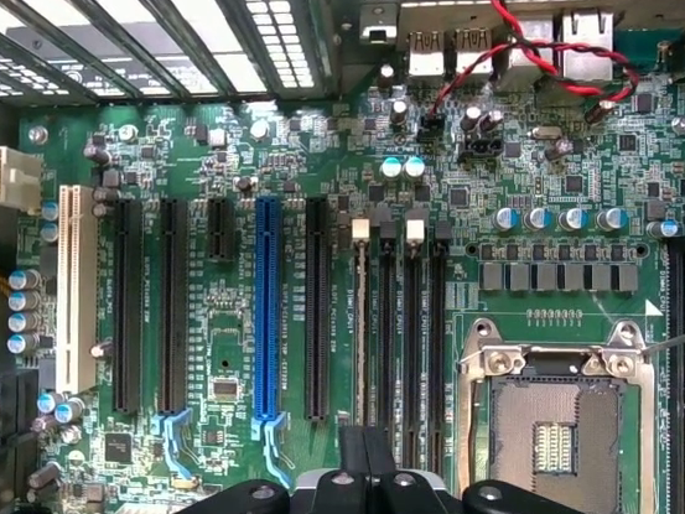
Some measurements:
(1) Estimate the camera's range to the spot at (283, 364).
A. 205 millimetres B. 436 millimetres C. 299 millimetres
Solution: A
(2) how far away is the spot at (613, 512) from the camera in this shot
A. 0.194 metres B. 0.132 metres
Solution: A
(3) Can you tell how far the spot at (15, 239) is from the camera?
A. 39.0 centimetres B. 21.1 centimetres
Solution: B
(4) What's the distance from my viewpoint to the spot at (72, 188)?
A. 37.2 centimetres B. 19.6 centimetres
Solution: B
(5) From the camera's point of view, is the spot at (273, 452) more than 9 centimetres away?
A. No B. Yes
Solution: B
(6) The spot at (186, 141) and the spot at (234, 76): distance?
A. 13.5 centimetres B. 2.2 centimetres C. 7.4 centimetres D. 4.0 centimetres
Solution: D
